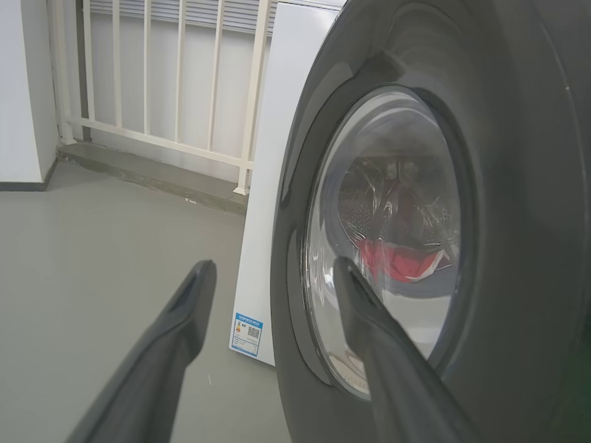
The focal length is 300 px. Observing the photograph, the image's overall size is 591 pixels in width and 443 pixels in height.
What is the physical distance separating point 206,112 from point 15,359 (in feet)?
4.265

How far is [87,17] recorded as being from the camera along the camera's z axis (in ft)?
4.863

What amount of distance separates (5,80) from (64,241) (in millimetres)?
819

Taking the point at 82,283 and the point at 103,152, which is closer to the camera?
the point at 82,283

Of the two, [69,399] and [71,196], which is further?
[71,196]

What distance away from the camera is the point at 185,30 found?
4.647 feet

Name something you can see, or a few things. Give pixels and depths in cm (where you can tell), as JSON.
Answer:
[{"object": "door", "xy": [537, 216]}, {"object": "white railing", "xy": [148, 74], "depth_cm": 153.4}]

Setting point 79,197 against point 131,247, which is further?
point 79,197

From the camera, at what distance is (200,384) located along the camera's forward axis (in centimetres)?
64.2

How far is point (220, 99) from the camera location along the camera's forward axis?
1.509m

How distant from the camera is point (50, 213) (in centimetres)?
122.3

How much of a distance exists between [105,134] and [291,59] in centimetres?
178.1

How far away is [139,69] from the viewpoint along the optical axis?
1544 mm

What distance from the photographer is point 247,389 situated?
0.652 m

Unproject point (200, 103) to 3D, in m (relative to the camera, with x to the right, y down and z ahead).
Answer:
(-0.488, -0.609, 1.539)

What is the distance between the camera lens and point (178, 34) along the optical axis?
55.61 inches

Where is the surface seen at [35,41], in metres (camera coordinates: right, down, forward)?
(-1.197, -0.835, 1.305)

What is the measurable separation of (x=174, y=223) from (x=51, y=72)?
1125 millimetres
